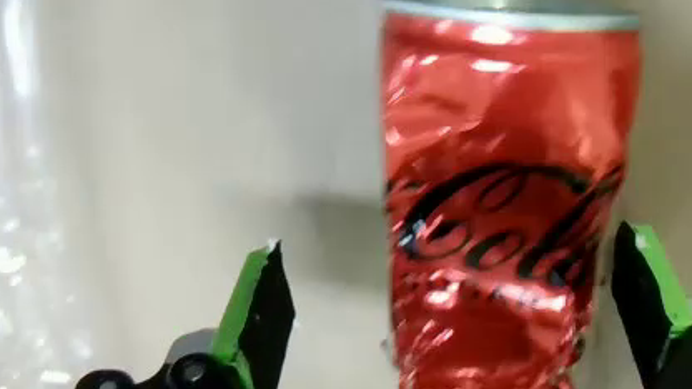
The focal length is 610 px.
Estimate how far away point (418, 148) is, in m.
0.108
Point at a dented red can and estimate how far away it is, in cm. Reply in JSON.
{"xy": [506, 152], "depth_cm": 10.4}
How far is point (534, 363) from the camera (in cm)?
11.5
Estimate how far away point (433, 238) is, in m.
0.111
